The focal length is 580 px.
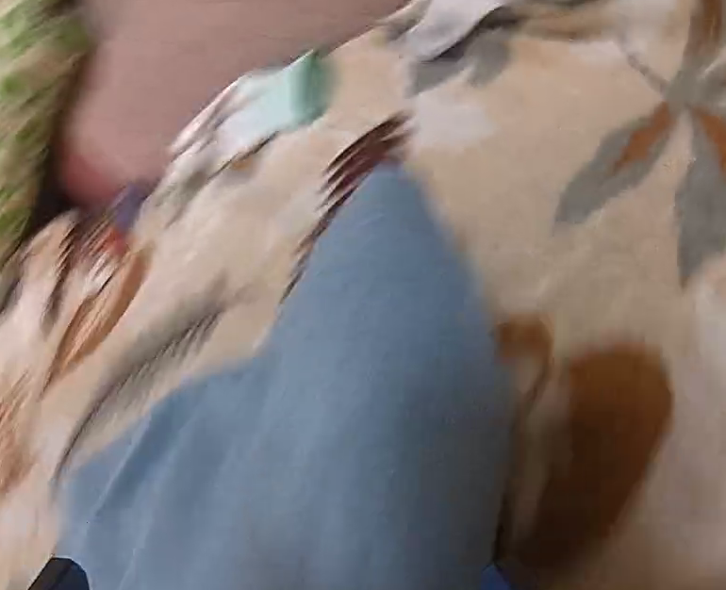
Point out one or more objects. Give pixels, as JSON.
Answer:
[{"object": "garment", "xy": [288, 494]}]

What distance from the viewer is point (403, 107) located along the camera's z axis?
34.1 centimetres

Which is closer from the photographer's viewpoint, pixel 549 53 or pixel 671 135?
pixel 671 135

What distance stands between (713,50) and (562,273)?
0.138m

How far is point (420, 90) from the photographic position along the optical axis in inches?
13.31

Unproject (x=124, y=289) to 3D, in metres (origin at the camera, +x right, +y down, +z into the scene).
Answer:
(-0.203, -0.009, 0.471)

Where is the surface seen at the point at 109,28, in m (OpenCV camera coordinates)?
(-0.218, -0.257, 0.460)

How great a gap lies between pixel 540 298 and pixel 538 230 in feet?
0.107

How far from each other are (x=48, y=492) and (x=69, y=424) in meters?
0.060

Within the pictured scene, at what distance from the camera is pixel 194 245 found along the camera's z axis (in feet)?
1.389

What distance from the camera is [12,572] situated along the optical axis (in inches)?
14.69

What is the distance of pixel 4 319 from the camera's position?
630 millimetres

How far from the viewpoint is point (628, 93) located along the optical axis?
0.241m

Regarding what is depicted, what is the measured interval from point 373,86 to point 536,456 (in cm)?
27.0

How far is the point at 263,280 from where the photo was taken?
34.2 centimetres

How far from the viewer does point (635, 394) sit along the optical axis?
0.179 m

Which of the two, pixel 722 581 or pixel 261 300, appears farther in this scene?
pixel 261 300

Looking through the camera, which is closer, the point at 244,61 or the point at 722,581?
the point at 722,581
